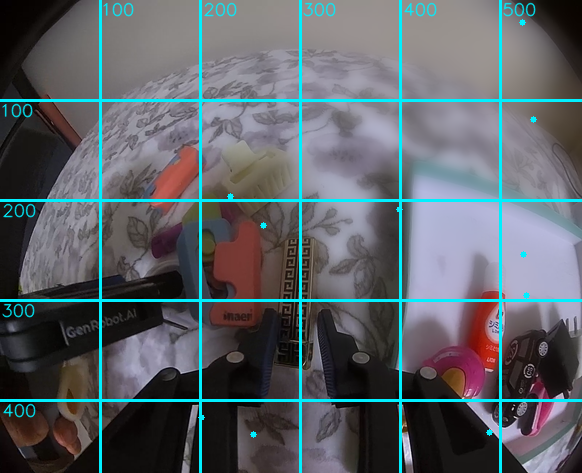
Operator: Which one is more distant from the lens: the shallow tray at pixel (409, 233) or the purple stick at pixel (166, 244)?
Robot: Farther: the purple stick
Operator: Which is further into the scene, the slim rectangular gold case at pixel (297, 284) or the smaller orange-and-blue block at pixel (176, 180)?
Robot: The smaller orange-and-blue block is more distant.
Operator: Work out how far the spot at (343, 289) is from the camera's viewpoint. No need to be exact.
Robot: 14 centimetres from the camera.
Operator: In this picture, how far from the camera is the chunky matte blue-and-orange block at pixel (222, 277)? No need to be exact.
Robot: Depth: 13 centimetres.
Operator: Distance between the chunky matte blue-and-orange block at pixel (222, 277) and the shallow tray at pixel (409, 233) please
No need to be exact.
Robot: About 11 centimetres, straight-line.
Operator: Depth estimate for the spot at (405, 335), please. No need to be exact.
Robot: Depth: 12 centimetres.
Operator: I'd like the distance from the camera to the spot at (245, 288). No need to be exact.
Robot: 13 centimetres from the camera.
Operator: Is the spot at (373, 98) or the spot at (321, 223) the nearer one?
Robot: The spot at (321, 223) sits closer.
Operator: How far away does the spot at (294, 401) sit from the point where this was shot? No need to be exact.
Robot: Maybe 12 centimetres.
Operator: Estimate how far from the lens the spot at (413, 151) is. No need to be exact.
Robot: The spot at (413, 151) sits about 17 centimetres away.
